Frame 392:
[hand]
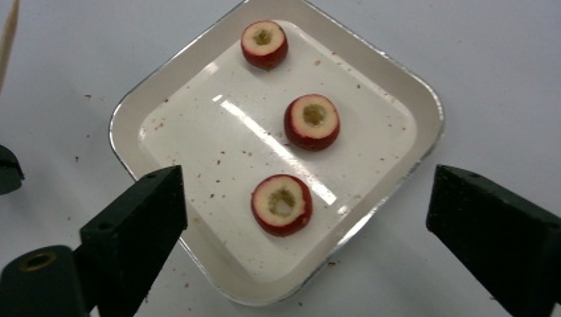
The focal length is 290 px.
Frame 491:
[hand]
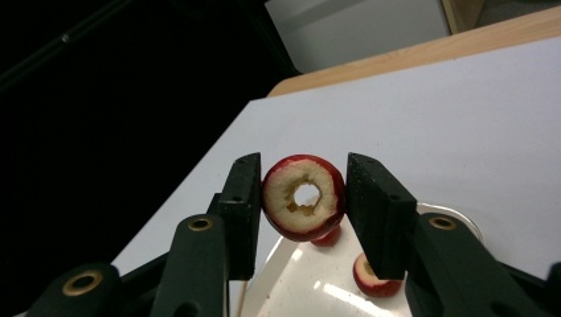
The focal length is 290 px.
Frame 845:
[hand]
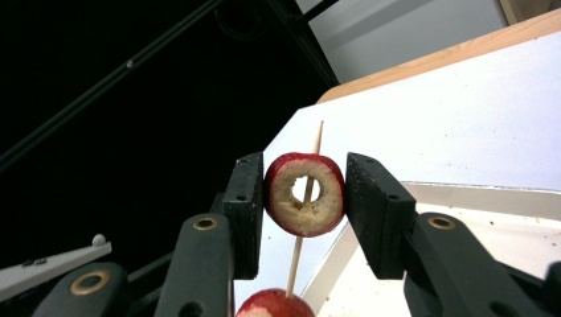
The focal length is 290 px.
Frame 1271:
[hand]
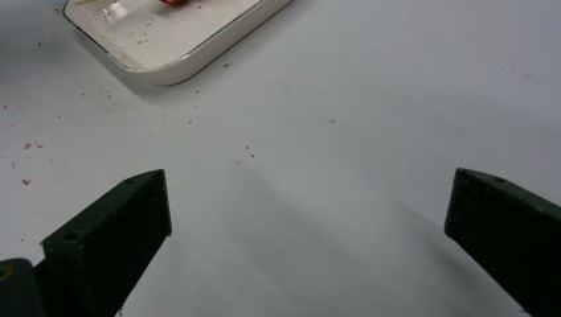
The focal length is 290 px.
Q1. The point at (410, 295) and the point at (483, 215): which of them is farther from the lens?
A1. The point at (410, 295) is further away.

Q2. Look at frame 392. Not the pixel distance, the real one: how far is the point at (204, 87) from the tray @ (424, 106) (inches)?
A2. Estimated: 5.3 inches.

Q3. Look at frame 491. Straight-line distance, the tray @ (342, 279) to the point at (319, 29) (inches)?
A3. About 61.5 inches, straight-line.

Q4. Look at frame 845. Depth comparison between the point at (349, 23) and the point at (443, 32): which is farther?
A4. The point at (349, 23) is the more distant one.

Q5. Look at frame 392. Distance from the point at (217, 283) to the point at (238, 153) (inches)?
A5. 2.8 inches

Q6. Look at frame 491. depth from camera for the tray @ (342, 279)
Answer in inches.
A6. It's roughly 8.5 inches from the lens.

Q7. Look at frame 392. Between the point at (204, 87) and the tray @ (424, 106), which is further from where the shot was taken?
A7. Probably the point at (204, 87).

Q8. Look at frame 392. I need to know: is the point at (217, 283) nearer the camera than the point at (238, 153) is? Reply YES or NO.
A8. YES

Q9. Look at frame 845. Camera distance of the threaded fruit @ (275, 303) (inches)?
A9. Its depth is about 4.0 inches.

